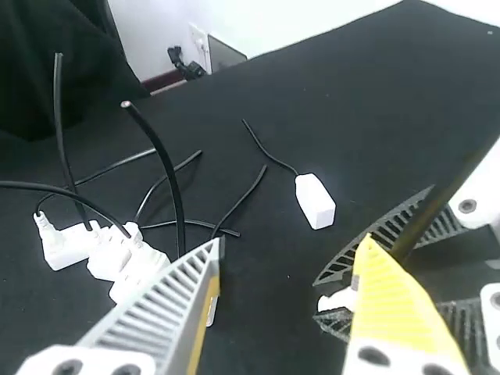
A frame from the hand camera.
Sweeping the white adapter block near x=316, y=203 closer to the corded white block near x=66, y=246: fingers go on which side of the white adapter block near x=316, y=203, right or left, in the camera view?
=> right
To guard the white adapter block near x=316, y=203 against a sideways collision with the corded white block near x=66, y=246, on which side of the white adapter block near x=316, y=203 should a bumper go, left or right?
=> left
